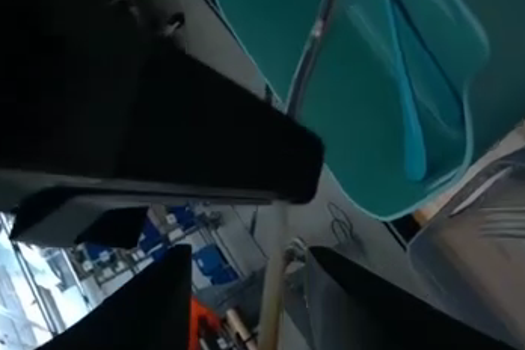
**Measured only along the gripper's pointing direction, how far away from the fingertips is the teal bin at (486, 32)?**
104 mm

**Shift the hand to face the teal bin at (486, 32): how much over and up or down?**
right by 97 mm, then up by 47 mm

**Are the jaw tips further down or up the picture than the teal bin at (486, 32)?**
down

